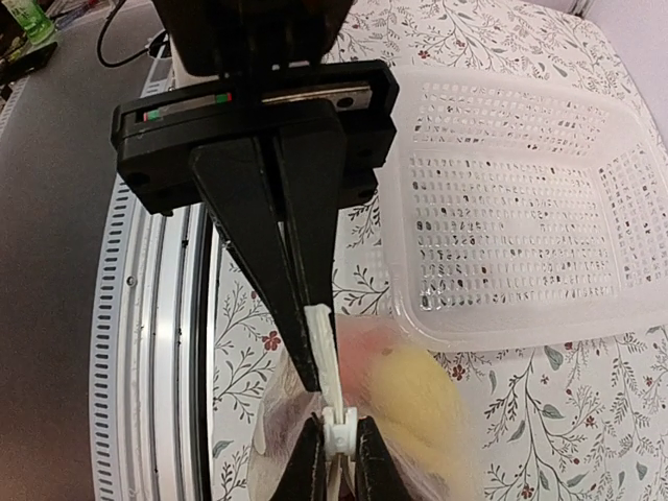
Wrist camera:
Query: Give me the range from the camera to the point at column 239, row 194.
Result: It's roughly 0.095 m from the lens.
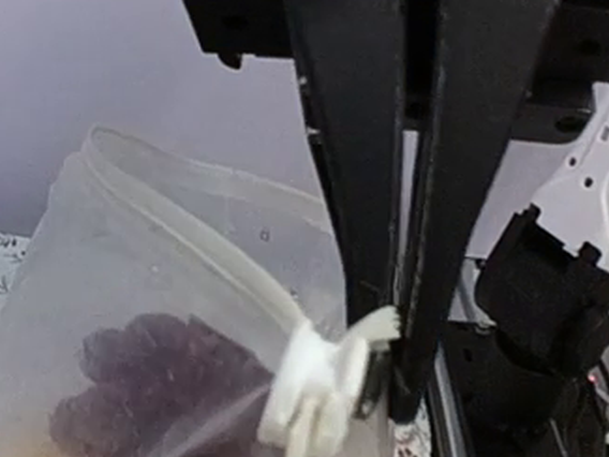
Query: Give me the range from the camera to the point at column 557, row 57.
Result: It's roughly 0.135 m from the lens.
